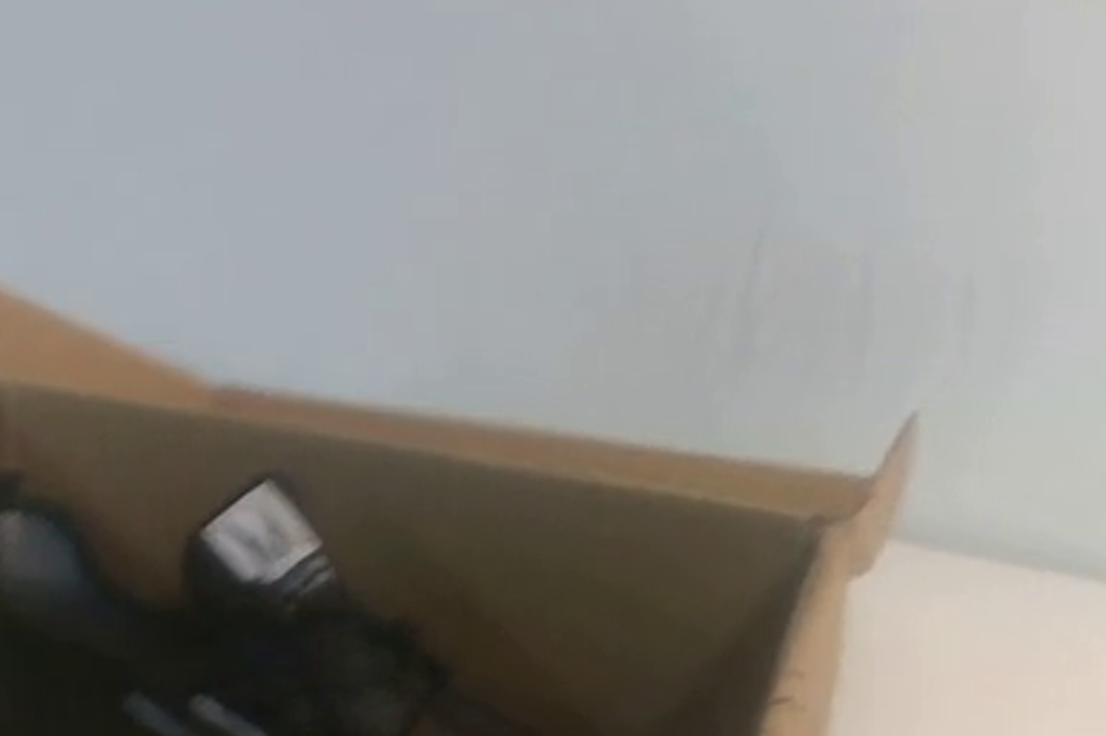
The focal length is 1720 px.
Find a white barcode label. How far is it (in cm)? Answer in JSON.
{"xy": [259, 536], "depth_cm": 54.9}
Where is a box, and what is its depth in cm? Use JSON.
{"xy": [660, 585], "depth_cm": 58.9}
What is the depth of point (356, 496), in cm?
59.7
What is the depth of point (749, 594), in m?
0.584
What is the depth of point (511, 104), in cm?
80.9
